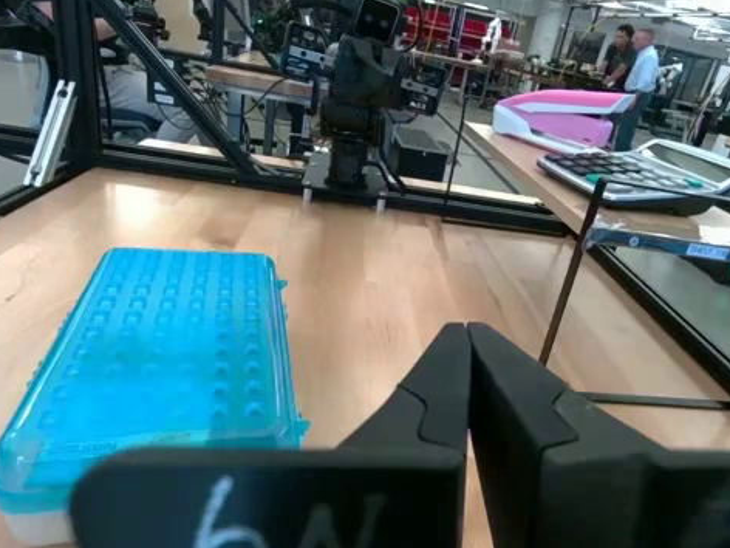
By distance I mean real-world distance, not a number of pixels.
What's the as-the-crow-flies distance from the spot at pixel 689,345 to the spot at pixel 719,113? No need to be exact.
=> Somewhere around 268cm.
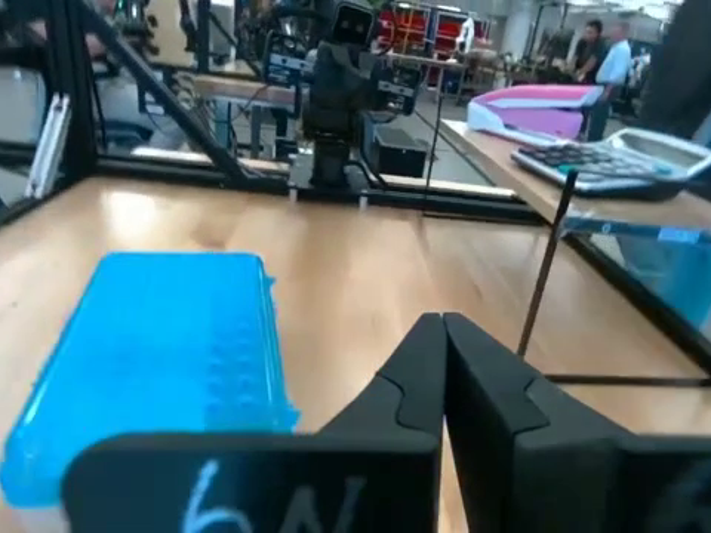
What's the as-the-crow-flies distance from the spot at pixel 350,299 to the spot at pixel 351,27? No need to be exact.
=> Somewhere around 33cm.
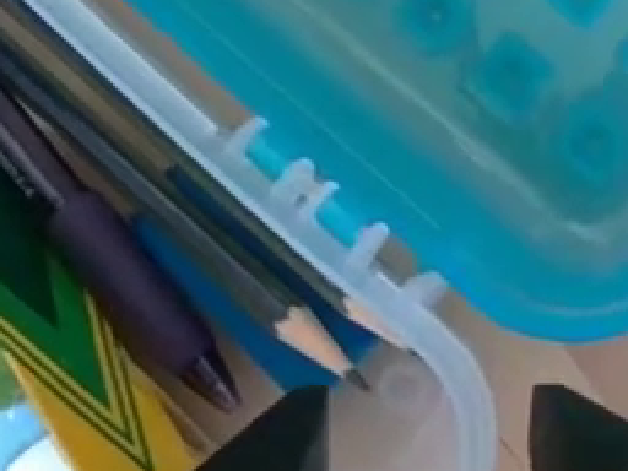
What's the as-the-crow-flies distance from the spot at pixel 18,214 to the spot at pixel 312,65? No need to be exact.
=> Somewhere around 6cm.
